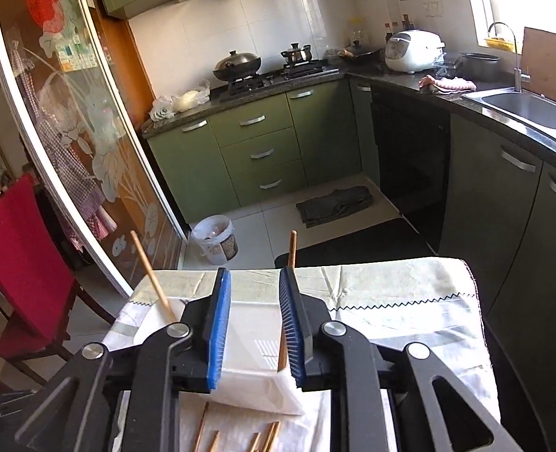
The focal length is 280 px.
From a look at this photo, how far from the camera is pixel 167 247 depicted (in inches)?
59.92

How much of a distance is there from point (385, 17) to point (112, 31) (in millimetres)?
1819

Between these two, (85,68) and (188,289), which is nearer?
(188,289)

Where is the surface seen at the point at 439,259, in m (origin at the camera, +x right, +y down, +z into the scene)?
(0.259, 0.055, 0.391)

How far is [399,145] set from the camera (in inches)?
47.03

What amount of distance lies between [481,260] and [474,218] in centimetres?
16.1

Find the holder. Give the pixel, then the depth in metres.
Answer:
[254, 382], 0.183 metres

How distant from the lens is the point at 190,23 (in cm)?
154.0

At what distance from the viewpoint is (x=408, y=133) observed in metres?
1.073

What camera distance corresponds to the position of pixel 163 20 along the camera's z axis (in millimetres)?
1483

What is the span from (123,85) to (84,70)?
0.412m

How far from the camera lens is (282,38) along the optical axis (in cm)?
172.2

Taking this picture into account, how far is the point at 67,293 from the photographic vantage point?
3.278 feet

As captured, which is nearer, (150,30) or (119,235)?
(119,235)

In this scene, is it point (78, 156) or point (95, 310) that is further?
point (95, 310)

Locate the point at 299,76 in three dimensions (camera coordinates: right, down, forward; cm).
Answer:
(14.7, -90.4, 152.6)

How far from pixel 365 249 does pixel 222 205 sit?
0.975m

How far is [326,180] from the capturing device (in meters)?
1.875

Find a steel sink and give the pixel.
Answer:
(529, 111)

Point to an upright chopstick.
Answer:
(292, 249)
